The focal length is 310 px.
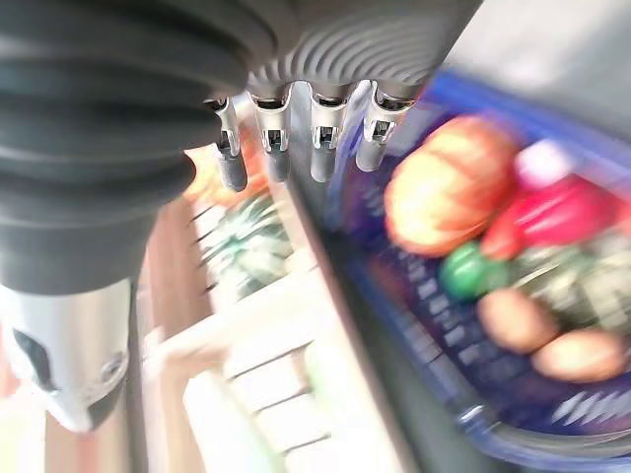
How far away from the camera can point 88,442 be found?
0.500 metres

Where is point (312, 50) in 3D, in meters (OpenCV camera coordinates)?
(0.003, -0.047, 0.073)

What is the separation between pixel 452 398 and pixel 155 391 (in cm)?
49.4

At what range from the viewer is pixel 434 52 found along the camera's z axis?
0.265ft

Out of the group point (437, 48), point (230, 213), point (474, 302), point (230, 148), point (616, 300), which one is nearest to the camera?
point (437, 48)

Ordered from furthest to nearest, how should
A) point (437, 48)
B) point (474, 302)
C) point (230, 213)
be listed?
point (230, 213)
point (474, 302)
point (437, 48)

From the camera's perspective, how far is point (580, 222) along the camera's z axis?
38.3 centimetres

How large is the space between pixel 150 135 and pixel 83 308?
3.3 cm

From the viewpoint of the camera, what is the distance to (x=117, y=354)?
0.068m

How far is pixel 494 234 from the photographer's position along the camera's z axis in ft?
1.501

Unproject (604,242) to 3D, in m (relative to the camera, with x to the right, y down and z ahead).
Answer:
(0.381, -0.010, 0.390)

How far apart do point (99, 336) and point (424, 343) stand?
44.6 centimetres

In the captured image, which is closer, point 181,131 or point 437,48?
point 181,131

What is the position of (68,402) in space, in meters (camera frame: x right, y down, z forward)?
(-0.048, 0.031, 0.065)

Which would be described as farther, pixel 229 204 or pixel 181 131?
pixel 229 204

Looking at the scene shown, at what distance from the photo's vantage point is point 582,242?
40.1 centimetres

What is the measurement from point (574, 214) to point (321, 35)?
0.460 m

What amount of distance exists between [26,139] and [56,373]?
4.5cm

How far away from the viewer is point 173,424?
547 millimetres

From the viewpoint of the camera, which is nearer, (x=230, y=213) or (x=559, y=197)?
(x=559, y=197)

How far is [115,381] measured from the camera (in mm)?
71

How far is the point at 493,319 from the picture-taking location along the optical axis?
460 mm

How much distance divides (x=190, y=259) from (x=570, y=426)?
29.26 inches
